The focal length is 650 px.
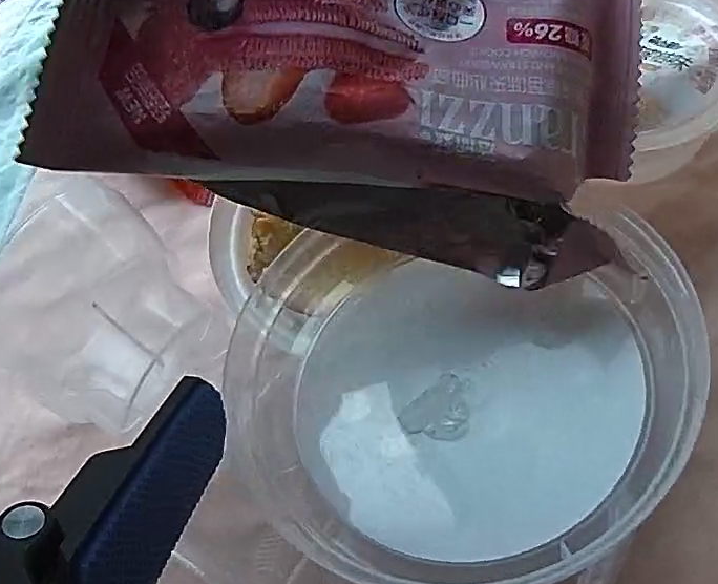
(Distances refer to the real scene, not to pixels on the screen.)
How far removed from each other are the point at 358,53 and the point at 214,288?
0.099m

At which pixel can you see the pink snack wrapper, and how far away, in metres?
[357, 53], 0.126 metres

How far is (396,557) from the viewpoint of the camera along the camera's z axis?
0.450 ft

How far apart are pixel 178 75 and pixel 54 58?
0.029m

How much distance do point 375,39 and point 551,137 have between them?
1.64 inches

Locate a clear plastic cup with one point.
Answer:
[84, 315]

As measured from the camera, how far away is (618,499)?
0.126m

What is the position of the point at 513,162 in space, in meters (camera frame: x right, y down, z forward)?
(0.030, -0.025, 0.123)

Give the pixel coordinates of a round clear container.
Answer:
(472,420)

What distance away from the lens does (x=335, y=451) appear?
0.151 m

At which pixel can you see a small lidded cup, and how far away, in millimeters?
(693,74), 141 millimeters

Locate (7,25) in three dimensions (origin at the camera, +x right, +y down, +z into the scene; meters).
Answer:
(-0.245, -0.165, 0.364)

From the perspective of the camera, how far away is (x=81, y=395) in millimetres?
198

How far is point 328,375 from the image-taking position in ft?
0.518

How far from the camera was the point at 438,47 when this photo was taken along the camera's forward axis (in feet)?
0.419

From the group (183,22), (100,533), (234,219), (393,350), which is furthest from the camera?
(234,219)

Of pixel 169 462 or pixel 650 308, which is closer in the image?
pixel 169 462

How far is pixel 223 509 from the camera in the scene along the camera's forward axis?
0.541 feet

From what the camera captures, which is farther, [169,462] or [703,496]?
[703,496]

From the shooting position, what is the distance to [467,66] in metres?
0.127
